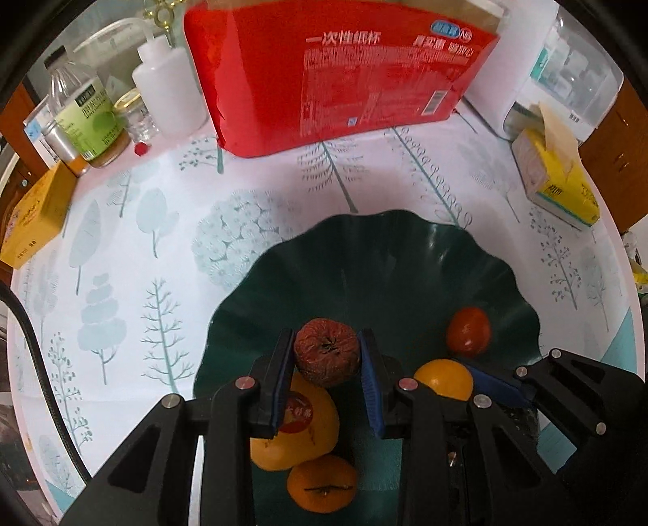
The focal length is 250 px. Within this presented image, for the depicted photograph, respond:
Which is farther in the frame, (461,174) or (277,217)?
(461,174)

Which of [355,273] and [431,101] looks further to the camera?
[431,101]

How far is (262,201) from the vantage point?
0.191m

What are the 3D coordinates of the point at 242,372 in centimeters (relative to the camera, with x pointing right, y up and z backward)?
(-4.7, -5.7, -13.2)

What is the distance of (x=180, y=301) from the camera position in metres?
0.161

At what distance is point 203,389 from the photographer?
0.118 meters

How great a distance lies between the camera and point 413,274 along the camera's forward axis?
16.3 centimetres

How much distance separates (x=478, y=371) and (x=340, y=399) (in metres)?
0.083

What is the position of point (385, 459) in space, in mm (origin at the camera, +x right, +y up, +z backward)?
(40, -120, -125)

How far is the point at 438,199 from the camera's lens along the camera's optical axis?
199 millimetres

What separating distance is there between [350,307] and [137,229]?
200 millimetres

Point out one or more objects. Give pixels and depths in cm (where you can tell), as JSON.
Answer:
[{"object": "yellow tissue pack", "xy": [555, 178]}, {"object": "red sticker", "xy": [297, 412], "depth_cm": 9.4}, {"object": "tree-patterned tablecloth", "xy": [162, 227], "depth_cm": 18.1}, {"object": "orange citrus fruit", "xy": [322, 488], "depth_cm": 9.1}, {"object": "small glass jar", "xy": [136, 115]}, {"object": "dark green scalloped plate", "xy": [405, 251], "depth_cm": 16.2}]

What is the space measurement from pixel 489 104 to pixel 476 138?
66 mm

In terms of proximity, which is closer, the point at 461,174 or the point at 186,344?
the point at 186,344

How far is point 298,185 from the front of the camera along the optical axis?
197 millimetres

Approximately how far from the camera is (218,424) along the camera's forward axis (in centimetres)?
5.7

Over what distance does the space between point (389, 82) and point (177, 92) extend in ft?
0.676

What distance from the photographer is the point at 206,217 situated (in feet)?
0.607
